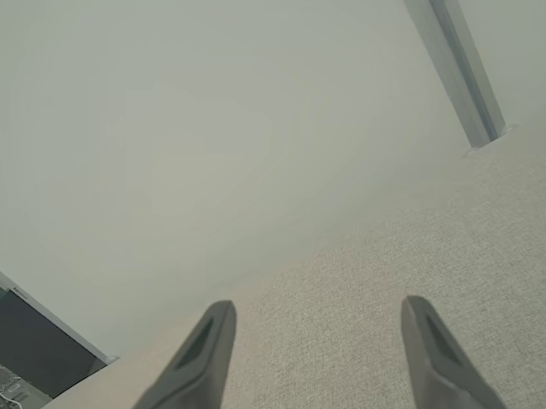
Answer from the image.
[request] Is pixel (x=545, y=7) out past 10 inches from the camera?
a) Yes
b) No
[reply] a
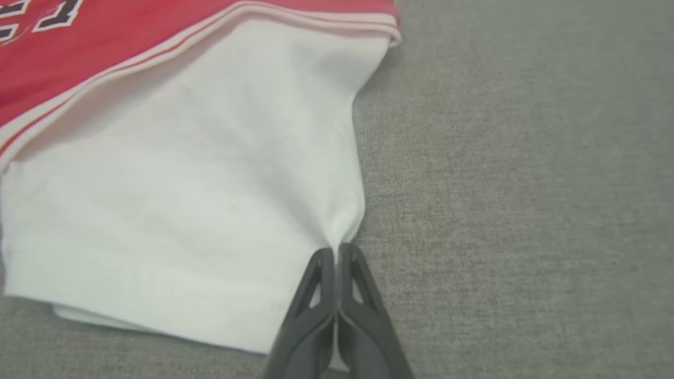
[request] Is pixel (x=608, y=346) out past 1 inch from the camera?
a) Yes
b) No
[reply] a
